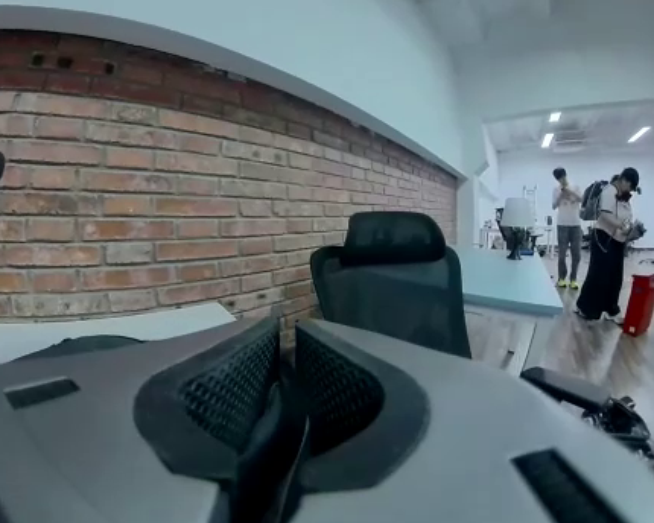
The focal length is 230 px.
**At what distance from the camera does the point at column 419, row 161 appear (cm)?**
Roughly 156cm

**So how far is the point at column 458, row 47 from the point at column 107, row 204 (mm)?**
Roughly 3477mm

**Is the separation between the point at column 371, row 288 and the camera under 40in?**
Yes

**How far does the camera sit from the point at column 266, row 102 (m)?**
Roughly 0.62m

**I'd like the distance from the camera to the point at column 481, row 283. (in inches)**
Roughly 34in

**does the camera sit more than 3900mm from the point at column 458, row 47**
No

